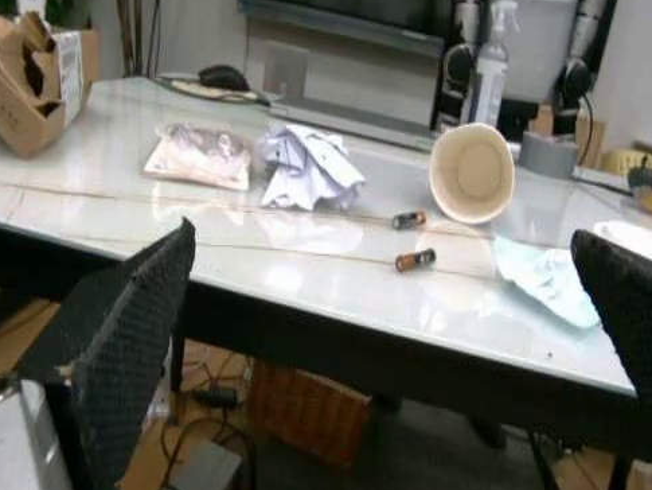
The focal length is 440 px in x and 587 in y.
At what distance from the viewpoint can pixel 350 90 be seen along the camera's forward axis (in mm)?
2544

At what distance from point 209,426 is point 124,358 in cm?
132.1

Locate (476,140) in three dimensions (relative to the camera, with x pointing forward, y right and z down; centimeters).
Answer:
(46.8, 16.5, -8.6)

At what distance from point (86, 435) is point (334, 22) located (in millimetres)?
2449

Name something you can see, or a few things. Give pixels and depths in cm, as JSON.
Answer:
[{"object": "white-and-blue cup", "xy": [473, 172], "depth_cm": 48.0}]

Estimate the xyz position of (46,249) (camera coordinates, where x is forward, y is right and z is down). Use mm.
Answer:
(307, -196, 2)

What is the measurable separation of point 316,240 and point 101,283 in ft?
0.931

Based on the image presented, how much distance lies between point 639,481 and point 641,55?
1894 millimetres

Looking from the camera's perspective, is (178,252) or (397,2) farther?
(397,2)

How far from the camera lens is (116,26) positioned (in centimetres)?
265.3

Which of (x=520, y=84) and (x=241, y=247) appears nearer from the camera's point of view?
(x=241, y=247)

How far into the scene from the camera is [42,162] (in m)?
0.408

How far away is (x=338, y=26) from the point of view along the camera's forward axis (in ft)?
7.676

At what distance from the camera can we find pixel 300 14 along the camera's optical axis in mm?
2352

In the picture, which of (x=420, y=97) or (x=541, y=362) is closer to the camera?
(x=541, y=362)

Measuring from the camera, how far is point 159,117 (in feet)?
2.057

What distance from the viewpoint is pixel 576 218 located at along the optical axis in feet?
1.875

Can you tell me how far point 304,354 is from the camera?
0.305m
